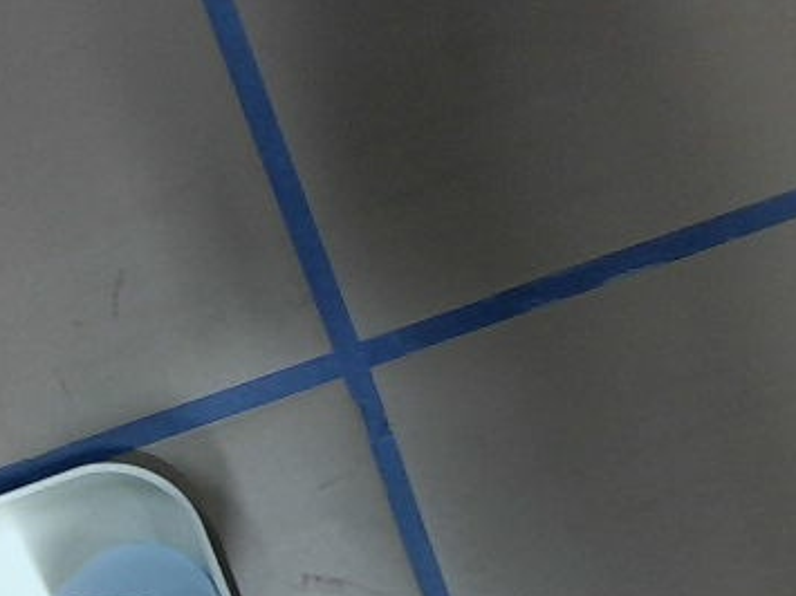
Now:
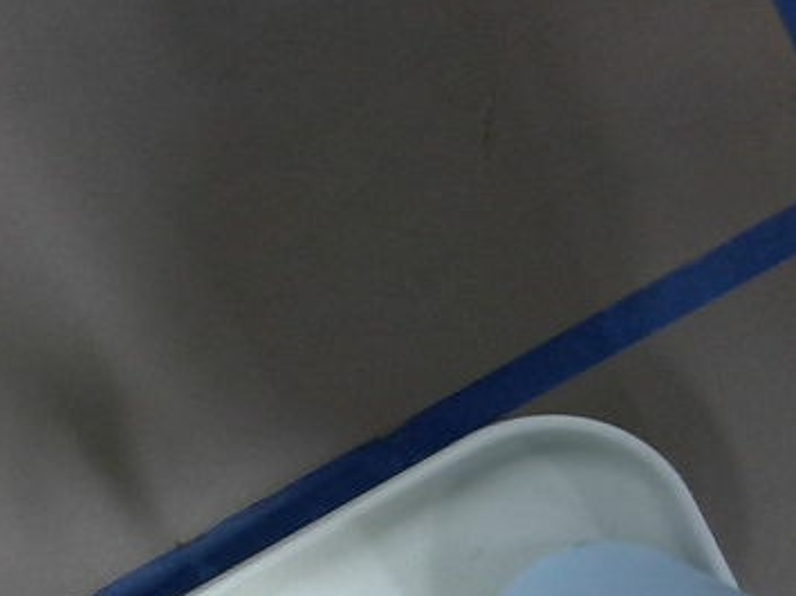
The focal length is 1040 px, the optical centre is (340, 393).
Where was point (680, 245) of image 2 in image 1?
[225, 376]
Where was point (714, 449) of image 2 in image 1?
[233, 499]
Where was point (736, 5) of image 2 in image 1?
[273, 245]
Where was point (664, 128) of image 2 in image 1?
[223, 308]
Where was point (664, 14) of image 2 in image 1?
[230, 243]
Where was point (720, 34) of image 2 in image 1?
[262, 260]
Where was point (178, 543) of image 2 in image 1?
out of view
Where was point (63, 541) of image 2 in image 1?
out of view
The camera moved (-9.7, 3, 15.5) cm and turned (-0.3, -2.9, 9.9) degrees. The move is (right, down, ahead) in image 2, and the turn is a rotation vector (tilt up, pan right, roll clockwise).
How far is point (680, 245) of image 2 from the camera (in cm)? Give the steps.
Same point in image 1: (225, 376)
Lens distortion: small
With the camera's turn undone = (225, 376) rotated by (0.3, 2.9, -9.9) degrees = (276, 386)
Shift in x = 276 - 680 = -404 px
Pixels from centre = 276 - 340 = -64 px
Depth = (focal length * move right - pixels from centre * move ahead) / shift = (1040 * (-9.7) - (-64) * 15.5) / (-404) = (-10088 - (-992)) / (-404) = -9096 / (-404) = 22.5 cm
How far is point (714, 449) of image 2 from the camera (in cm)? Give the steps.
Same point in image 1: (233, 499)
Lens distortion: small
With the camera's turn undone = (233, 499) rotated by (0.3, 2.9, -9.9) degrees = (305, 505)
Shift in x = 305 - 714 = -409 px
Pixels from centre = 305 - 340 = -35 px
Depth = (focal length * move right - pixels from centre * move ahead) / shift = (1040 * (-9.7) - (-35) * 15.5) / (-409) = (-10088 - (-542.5)) / (-409) = -9545.5 / (-409) = 23.3 cm
